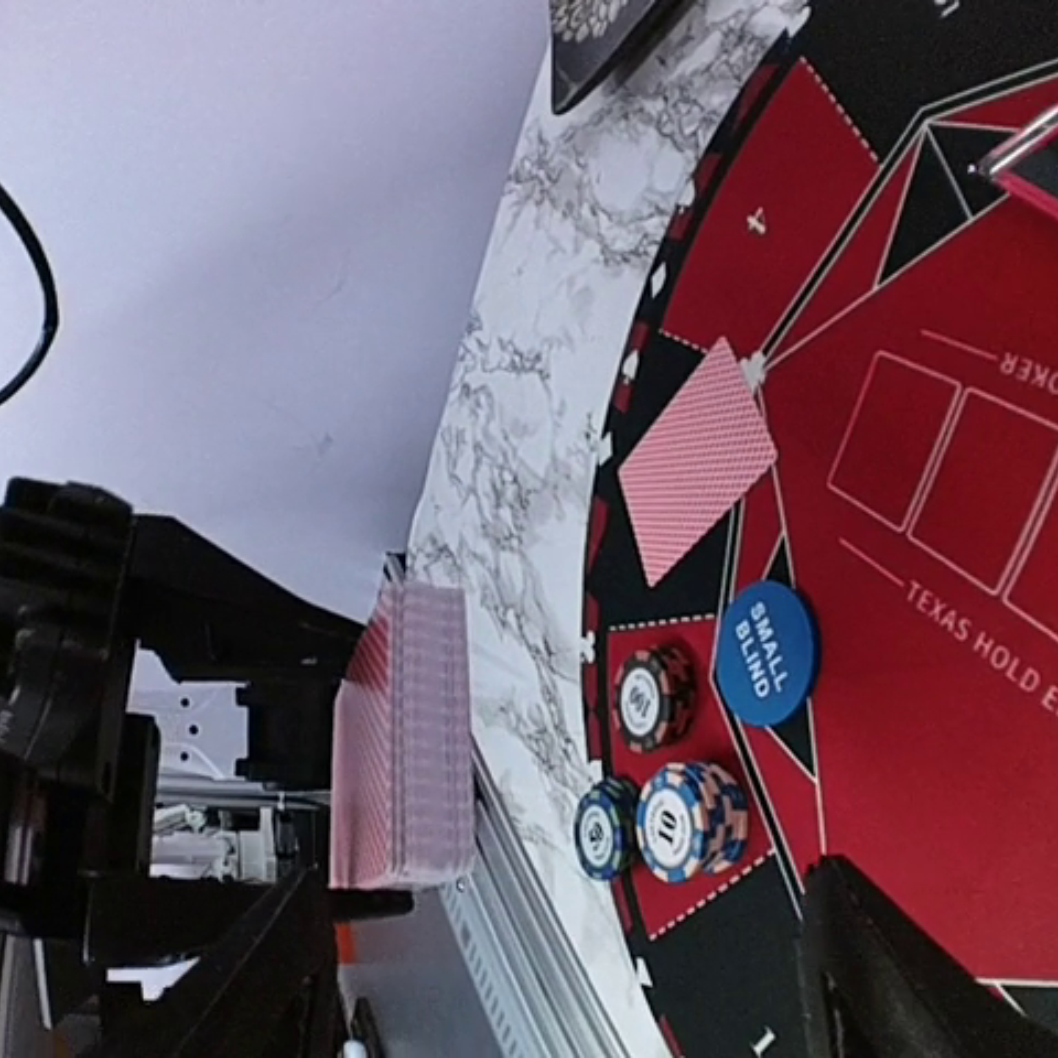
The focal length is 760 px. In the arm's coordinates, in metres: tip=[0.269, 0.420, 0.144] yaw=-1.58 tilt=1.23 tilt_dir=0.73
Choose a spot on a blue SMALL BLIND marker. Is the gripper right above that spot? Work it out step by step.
Blue SMALL BLIND marker: pixel (768, 640)
Where the gripper would land: (1035, 809)
Gap right in the image ≈ -0.091 m
Gap up in the image ≈ 0.059 m
Image right, in the arm's axes = (cos(yaw), sin(yaw)) = (cos(-1.58), sin(-1.58)) = (-0.009, -1.000)
Image up, in the arm's axes = (-sin(yaw), cos(yaw)) = (1.000, -0.009)
Move = gap right · image right + gap up · image up = -0.091 · (-0.009, -1.000) + 0.059 · (1.000, -0.009) = (0.060, 0.090) m
Goal = tip + move = (0.269, 0.420) + (0.060, 0.090) = (0.329, 0.510) m
Length of the move = √(0.060² + 0.090²) = 0.108 m
Lined up (within 0.02 m)? 0.108 ≥ 0.02, so no
